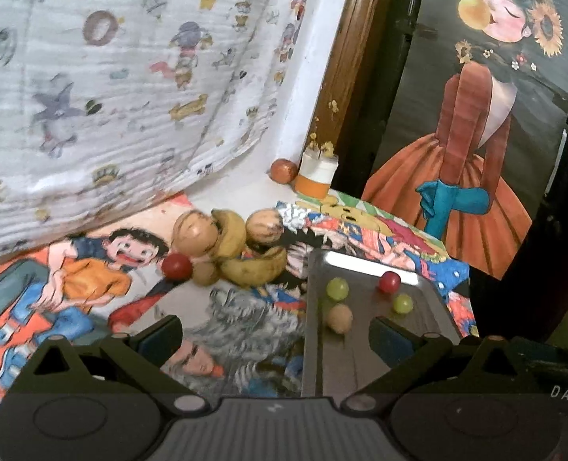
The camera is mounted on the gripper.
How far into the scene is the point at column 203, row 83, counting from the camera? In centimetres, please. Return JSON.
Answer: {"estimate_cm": 33.5}
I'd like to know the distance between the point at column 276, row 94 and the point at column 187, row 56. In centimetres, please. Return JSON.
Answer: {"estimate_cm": 29.6}
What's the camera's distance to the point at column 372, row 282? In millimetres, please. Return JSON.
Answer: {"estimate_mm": 388}
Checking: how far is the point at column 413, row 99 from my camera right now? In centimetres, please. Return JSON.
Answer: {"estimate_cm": 77.3}
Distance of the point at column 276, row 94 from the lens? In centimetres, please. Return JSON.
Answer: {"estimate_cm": 55.5}
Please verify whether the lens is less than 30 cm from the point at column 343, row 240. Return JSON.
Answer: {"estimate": false}
